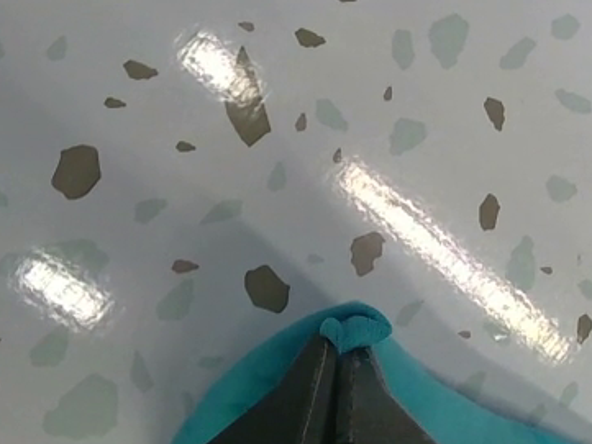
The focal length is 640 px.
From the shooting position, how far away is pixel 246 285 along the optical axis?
0.234m

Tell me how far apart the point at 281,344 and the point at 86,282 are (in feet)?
0.233

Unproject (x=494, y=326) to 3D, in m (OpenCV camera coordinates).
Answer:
(0.079, 0.042, 0.246)

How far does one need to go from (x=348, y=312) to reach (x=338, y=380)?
126 mm

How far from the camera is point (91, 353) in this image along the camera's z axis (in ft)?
0.760

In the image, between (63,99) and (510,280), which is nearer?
(63,99)

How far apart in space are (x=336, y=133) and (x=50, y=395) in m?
0.136

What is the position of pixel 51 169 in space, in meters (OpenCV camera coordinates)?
(-0.080, -0.017, 0.224)

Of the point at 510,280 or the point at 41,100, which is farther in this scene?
the point at 510,280

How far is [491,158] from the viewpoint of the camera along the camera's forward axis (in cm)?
23.8

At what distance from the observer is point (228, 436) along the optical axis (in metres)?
0.088

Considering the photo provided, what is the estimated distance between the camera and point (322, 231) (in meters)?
0.235

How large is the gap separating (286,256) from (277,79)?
0.206 ft

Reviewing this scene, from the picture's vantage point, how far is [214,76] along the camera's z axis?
22.5cm

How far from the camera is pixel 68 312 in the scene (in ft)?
0.753

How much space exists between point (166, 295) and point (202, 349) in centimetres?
2.4

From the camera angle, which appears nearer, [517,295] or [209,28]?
[209,28]

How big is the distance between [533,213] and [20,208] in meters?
0.185

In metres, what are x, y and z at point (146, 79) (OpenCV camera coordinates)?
(-0.049, -0.048, 0.223)

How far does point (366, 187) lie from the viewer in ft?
0.769

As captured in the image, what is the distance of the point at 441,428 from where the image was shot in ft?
0.779
